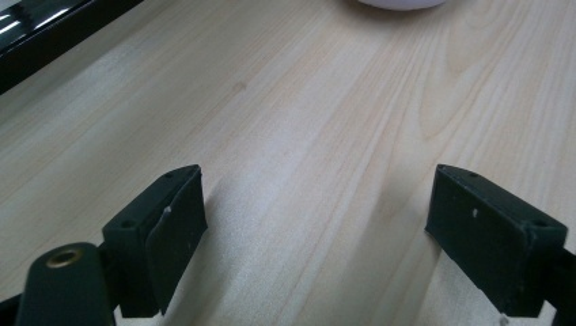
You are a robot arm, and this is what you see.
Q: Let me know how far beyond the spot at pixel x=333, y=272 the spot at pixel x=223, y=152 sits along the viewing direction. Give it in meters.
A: 0.022 metres, approximately.
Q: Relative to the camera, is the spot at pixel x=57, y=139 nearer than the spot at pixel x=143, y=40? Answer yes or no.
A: Yes.
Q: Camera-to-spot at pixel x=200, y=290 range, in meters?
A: It's roughly 0.092 metres from the lens.
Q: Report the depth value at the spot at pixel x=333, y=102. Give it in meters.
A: Roughly 0.129 metres.
